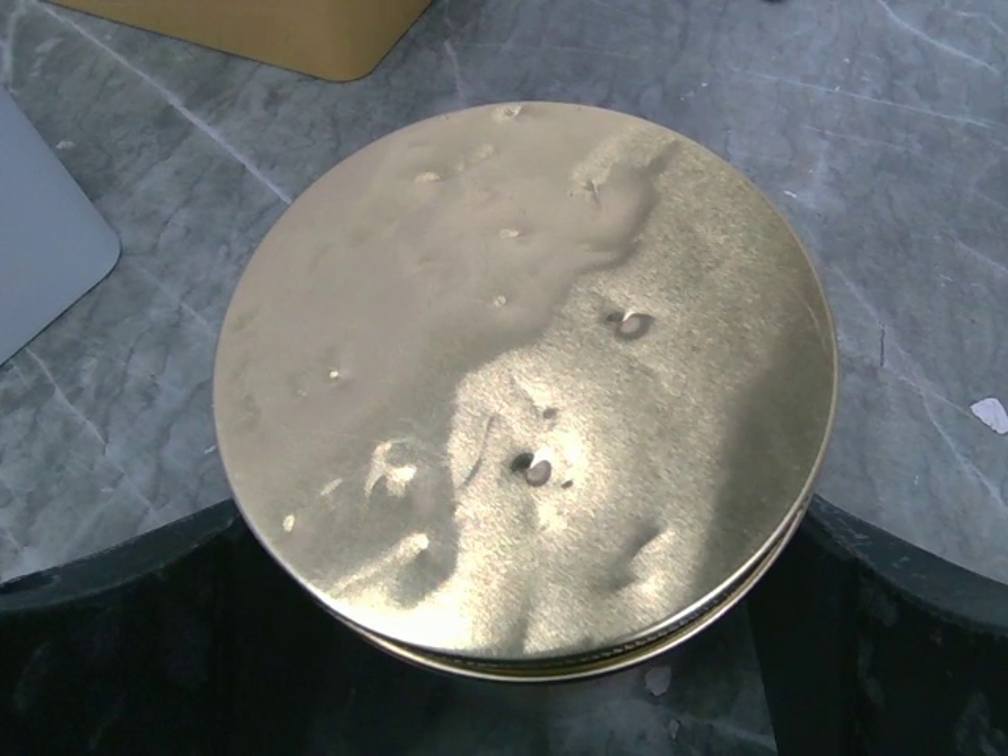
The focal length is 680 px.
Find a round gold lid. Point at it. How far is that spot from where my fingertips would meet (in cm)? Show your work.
Where the fingertips would meet: at (546, 462), depth ≈ 14.9 cm
Round gold lid: at (528, 355), depth ≈ 8.8 cm
Ahead = object depth - fingertip depth = 8.8 - 14.9 = -6.1 cm
Right of the fingertips ≈ 0.0 cm
Down from the fingertips ≈ -2.1 cm
Straight-line distance = sqrt(ahead^2 + right^2 + down^2) = sqrt((-6.1)^2 + 0.0^2 + (-2.1)^2) = 6.5 cm
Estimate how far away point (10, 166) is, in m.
0.147
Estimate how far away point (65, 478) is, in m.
0.150
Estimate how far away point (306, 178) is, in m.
0.201
